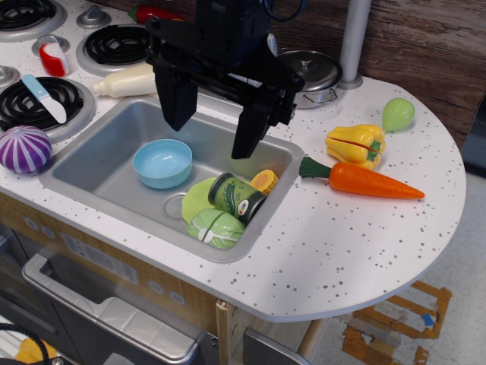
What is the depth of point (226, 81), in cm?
27.7
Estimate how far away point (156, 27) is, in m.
0.271
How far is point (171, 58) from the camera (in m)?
0.277
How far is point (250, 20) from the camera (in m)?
0.245
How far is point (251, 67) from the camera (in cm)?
25.9
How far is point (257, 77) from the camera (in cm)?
25.6
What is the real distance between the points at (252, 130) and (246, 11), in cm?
6.9
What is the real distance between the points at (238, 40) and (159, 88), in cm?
7.0
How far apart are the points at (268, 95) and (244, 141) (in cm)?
3.5
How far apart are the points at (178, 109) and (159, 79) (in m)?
0.029
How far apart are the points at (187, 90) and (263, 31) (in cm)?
6.6
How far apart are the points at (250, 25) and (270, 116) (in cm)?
5.3
